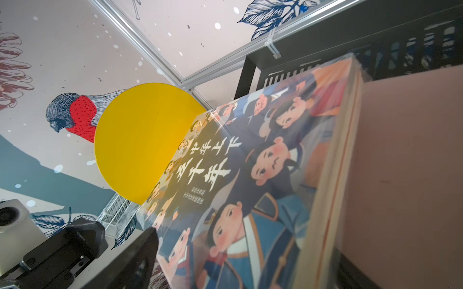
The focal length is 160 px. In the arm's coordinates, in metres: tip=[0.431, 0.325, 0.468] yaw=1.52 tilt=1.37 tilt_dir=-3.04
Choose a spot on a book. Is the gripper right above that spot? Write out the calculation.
Book: pixel (250, 187)
Going straight down, the gripper lands at: (231, 236)
Offset right in the picture ≈ 0.016 m
Offset up in the picture ≈ 0.024 m
Picture right, in the arm's axes = (cos(yaw), sin(yaw)) = (cos(1.52), sin(1.52)) = (0.051, 0.999)
Picture up, in the arm's axes = (-sin(yaw), cos(yaw)) = (-0.999, 0.051)
Move = offset right × picture right + offset up × picture up = 0.016 × (0.051, 0.999) + 0.024 × (-0.999, 0.051) = (-0.023, 0.017) m
Target = tip + move = (0.431, 0.325) + (-0.023, 0.017) = (0.408, 0.342) m
Distance to move = √((-0.023)² + 0.017²) = 0.029 m
Lined up (within 0.02 m)? 0.029 ≥ 0.02, so no
